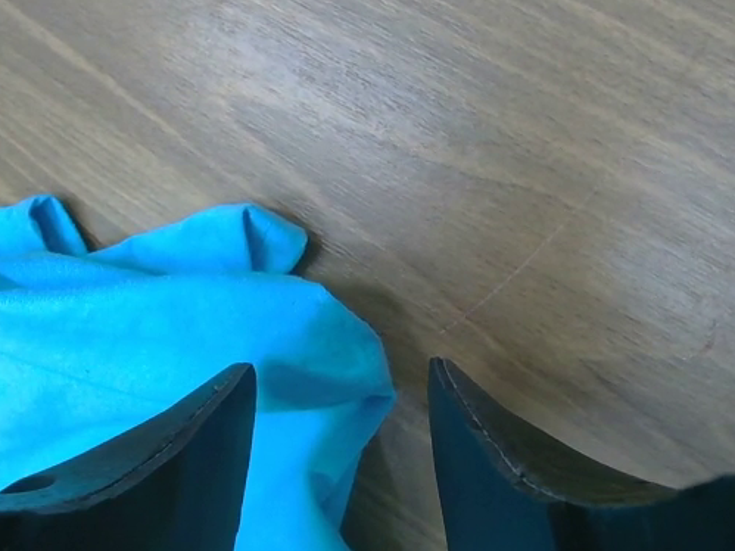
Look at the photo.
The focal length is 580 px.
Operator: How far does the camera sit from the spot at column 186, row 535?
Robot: approximately 9.2 centimeters
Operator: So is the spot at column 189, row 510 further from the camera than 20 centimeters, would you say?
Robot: nope
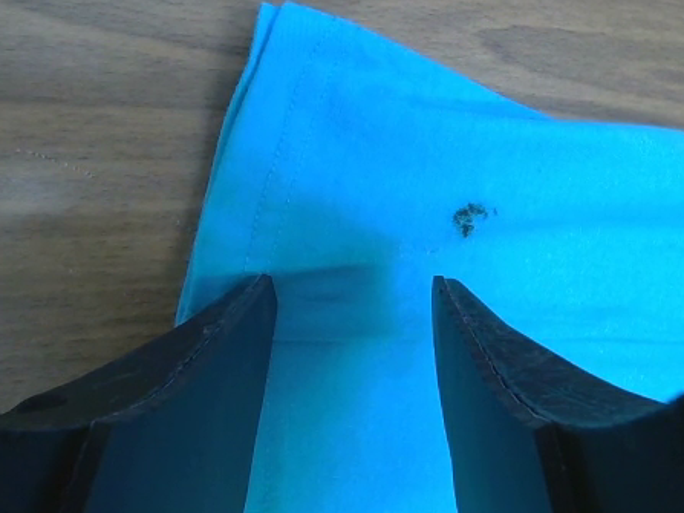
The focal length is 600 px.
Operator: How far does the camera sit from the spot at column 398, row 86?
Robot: approximately 15.6 centimeters
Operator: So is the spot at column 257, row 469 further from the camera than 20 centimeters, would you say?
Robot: nope
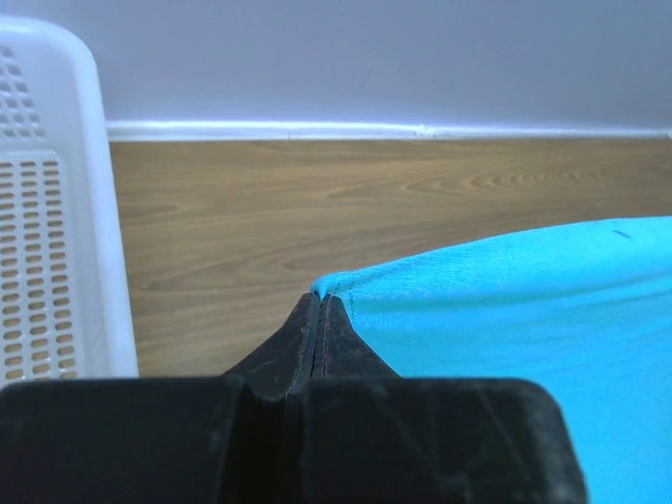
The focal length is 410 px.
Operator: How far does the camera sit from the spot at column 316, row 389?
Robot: approximately 3.5 centimeters
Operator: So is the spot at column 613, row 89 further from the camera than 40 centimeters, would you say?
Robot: yep
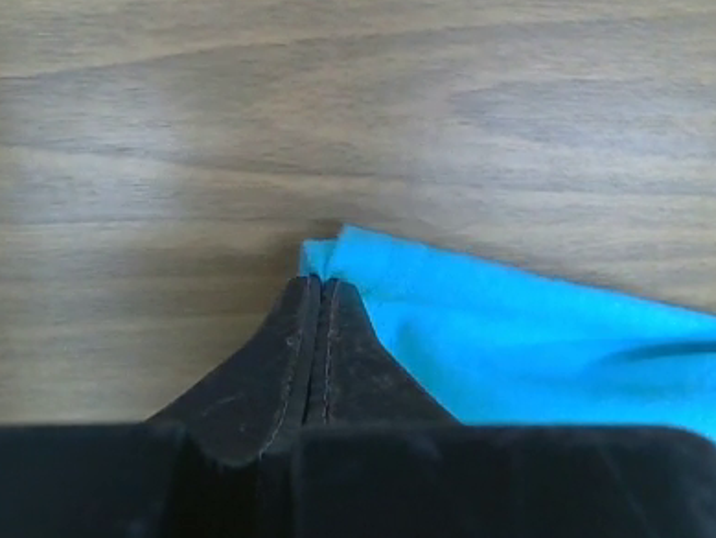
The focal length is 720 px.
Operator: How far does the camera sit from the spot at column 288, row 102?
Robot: approximately 15.2 centimeters
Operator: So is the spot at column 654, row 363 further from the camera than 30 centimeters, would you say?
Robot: nope
